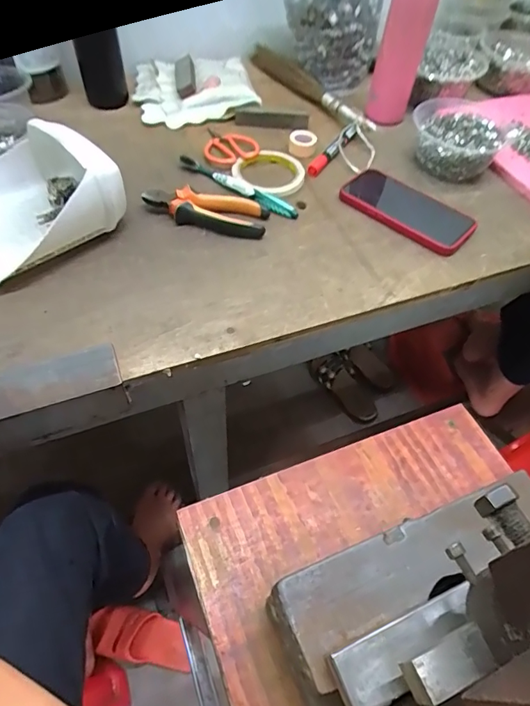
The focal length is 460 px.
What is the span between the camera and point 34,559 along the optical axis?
464mm

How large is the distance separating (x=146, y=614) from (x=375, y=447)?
70.7 centimetres

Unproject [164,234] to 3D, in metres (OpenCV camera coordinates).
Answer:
(-0.118, -0.140, 0.539)

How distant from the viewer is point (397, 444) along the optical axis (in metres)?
0.439

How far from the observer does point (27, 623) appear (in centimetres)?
45.3

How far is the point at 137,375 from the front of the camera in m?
0.427

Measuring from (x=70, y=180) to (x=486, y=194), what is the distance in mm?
545

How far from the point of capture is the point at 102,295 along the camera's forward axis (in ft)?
1.568

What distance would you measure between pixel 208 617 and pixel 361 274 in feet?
1.217

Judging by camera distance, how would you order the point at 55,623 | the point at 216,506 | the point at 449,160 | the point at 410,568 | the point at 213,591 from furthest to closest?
the point at 449,160 > the point at 55,623 > the point at 216,506 > the point at 213,591 > the point at 410,568

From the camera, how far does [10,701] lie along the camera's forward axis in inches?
9.30

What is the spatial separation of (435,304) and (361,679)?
15.63 inches

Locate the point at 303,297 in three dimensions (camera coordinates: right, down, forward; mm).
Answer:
(41, -60, 493)

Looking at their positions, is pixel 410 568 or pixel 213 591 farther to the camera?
pixel 213 591

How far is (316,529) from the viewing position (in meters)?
0.390

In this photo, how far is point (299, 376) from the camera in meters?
1.212

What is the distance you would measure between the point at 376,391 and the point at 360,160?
69.4 cm

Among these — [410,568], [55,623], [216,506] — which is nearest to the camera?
[410,568]

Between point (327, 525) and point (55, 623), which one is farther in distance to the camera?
point (55, 623)

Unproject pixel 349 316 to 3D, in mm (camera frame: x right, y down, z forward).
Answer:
(90, -39, 489)

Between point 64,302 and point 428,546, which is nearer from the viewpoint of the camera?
point 428,546

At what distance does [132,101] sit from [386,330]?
0.535m

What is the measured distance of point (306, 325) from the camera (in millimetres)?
473
